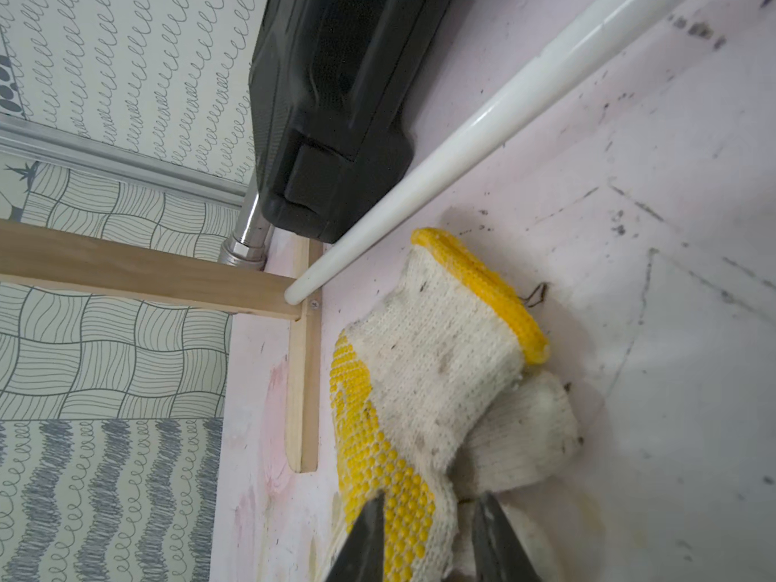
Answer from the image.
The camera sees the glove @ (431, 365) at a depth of 138 mm.
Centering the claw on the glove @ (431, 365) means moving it 2 mm to the right and 6 mm up.
